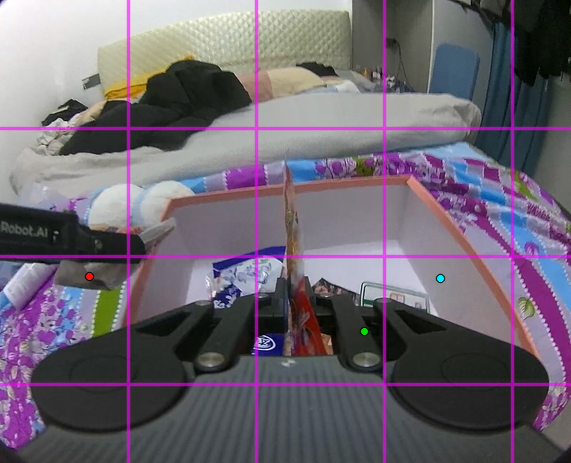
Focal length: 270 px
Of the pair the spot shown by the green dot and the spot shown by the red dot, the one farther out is the spot shown by the red dot.
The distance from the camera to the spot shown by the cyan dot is 28.5 centimetres.
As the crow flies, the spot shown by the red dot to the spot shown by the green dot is 18.4 centimetres.
